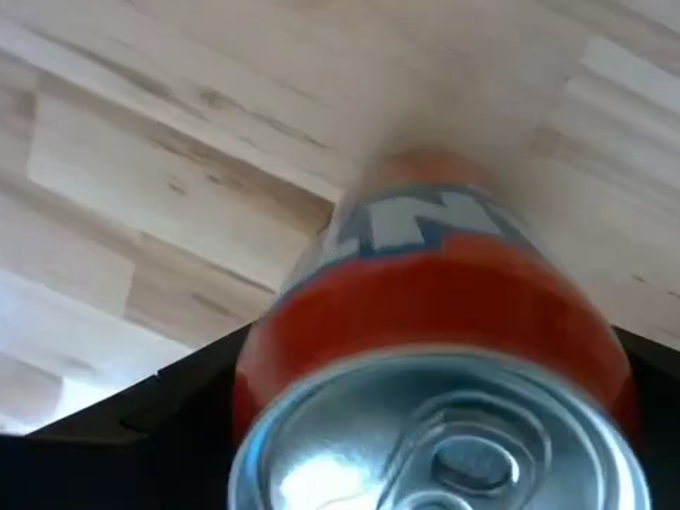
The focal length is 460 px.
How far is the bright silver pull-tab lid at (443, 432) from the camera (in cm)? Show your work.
True size ≈ 5.3 cm
Opposite edges: (252, 432), (616, 432)
Apparent size = 616 − 252 = 364 px
Distance from the camera = focal length × true size ÷ apparent size = 460 × 5.3 ÷ 364 = 6.7 cm
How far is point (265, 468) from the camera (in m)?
0.068
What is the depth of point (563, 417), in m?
0.067
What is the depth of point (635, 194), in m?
0.163
